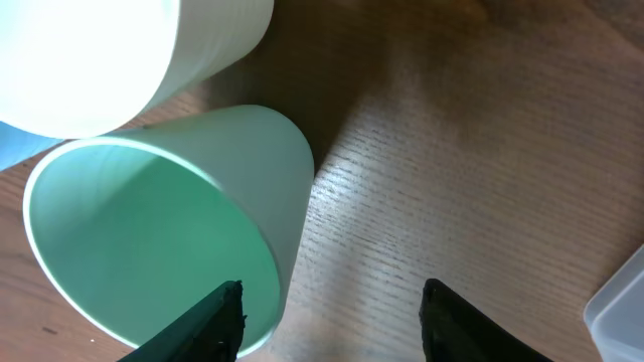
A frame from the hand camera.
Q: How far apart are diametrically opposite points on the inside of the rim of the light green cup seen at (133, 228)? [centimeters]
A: 7
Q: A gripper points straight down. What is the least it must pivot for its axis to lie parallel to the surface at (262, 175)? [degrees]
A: 7
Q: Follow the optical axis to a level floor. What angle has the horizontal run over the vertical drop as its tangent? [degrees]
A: 27
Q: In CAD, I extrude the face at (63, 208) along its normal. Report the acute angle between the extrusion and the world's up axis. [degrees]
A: 83
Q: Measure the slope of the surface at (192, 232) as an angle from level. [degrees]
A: 77
